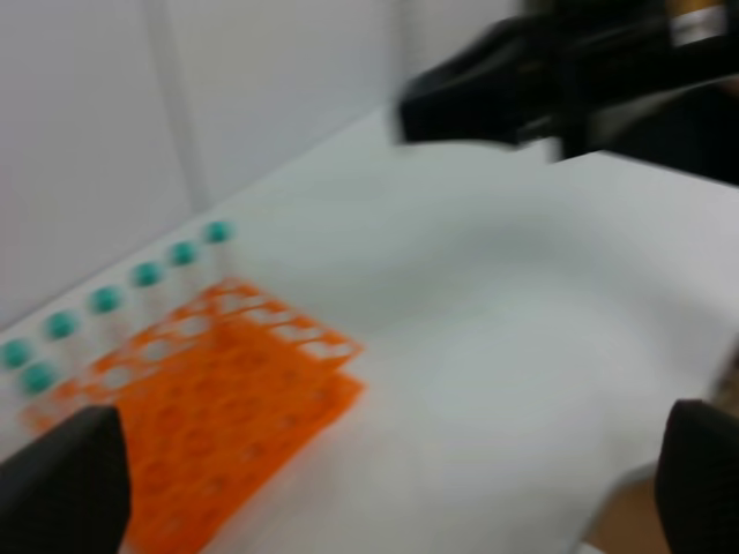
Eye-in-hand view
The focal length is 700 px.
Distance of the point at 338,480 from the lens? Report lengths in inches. Around 19.1 inches.
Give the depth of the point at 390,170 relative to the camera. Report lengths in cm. Around 87.1 centimeters.
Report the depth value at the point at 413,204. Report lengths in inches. Around 31.4 inches.
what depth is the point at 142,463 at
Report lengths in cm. Around 10.5 centimeters.
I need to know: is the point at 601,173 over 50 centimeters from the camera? Yes.
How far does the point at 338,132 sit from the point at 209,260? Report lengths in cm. Around 32.3 centimeters.
